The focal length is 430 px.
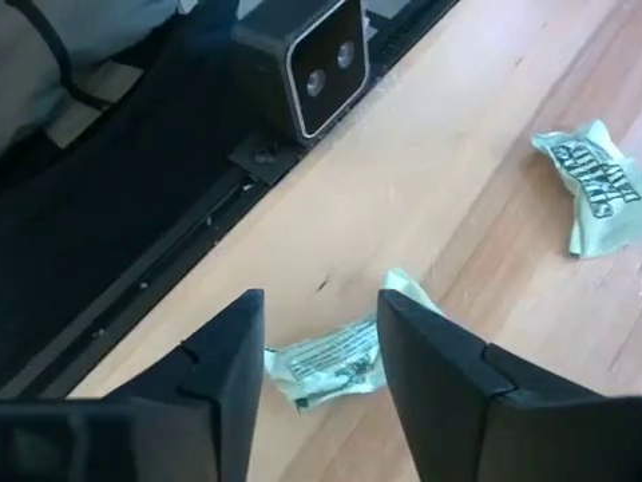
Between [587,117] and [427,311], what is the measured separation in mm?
139

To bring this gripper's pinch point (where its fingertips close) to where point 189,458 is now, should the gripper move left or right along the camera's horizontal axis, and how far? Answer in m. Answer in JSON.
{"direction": "left", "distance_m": 0.017}

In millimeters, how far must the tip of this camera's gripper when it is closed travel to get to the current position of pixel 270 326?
45

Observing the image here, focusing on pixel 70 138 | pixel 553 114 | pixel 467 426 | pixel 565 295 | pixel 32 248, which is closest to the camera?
pixel 467 426

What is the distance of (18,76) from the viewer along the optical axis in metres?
0.38

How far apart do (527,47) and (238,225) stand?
15.7 centimetres

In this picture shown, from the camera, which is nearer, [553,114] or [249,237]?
[249,237]

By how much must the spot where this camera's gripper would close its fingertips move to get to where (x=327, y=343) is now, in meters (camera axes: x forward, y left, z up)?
(0.027, 0.001, -0.014)

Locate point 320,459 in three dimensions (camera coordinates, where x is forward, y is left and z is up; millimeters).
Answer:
(128, 0, -64)

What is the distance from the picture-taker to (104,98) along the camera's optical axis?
433mm

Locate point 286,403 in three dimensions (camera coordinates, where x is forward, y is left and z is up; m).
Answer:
(0.136, 0.011, -0.051)

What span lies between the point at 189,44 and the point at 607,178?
1.412 ft

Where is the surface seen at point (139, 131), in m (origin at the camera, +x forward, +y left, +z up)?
(0.405, 0.174, 0.104)

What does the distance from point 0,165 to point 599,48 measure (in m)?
0.48

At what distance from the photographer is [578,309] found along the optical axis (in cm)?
14.6

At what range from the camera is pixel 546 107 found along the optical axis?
0.616ft

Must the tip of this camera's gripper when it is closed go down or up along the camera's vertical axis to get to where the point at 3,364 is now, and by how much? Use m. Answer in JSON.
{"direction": "down", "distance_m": 0.080}

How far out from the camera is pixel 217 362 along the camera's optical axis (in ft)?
0.22

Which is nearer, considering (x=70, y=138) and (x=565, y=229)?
(x=565, y=229)

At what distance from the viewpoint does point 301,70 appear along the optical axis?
150 millimetres

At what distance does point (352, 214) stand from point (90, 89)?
39.9cm

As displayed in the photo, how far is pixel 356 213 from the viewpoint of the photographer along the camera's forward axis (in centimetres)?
16.8

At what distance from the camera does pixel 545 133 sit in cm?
18.1

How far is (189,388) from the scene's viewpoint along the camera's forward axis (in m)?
0.06

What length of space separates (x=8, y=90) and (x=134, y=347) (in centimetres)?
36.5

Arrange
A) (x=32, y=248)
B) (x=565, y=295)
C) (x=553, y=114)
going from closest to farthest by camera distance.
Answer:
(x=565, y=295) → (x=553, y=114) → (x=32, y=248)

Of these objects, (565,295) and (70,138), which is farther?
(70,138)
